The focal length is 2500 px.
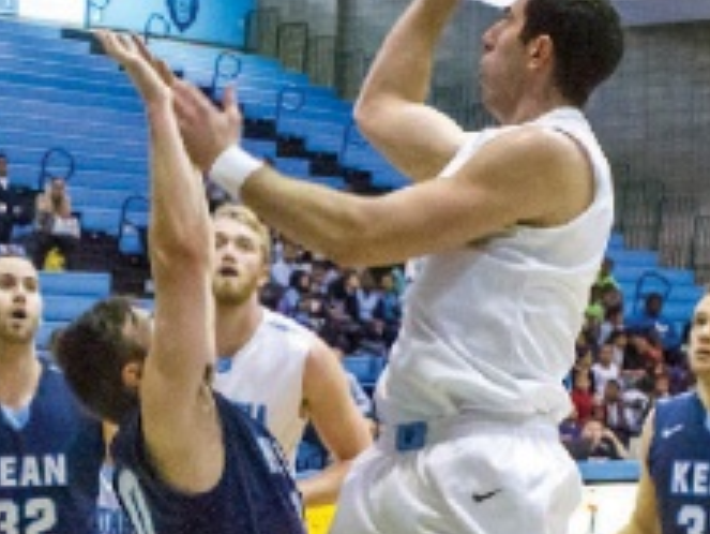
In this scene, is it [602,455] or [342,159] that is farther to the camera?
[342,159]

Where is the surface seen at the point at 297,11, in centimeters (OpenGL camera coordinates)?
(-77, 339, -3330)

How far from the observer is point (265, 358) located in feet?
20.4

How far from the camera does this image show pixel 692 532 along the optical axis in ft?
20.6

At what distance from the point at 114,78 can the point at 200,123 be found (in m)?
25.4

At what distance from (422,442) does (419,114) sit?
2.34 feet

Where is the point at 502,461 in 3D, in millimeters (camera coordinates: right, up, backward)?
(250, -329, -4221)

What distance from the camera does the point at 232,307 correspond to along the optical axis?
20.4 feet

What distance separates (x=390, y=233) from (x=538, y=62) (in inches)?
23.8

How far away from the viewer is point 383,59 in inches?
187

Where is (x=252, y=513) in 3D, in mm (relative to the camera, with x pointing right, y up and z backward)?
(-162, -387, -3929)

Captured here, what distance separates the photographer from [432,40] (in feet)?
15.4

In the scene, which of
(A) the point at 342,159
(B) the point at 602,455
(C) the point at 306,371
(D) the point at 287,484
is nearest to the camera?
(D) the point at 287,484

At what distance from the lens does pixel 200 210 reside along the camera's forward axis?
3.75 m

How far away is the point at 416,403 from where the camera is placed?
428 cm

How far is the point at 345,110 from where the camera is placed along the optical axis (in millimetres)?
31225

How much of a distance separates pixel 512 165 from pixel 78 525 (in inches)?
90.0

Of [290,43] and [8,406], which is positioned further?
[290,43]

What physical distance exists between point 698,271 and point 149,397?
89.4ft

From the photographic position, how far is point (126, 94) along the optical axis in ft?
94.3

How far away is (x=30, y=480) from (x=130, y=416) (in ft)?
7.49

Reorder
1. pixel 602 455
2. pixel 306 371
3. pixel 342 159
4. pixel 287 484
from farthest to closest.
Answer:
pixel 342 159 > pixel 602 455 > pixel 306 371 > pixel 287 484

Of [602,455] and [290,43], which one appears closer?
[602,455]
